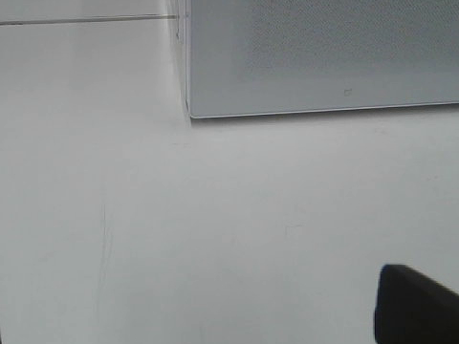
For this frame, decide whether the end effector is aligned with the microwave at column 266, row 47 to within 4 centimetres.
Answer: No
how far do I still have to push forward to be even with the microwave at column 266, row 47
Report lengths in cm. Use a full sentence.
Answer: The remaining forward travel before the fingers are even with the microwave at column 266, row 47 is 38.6 centimetres.
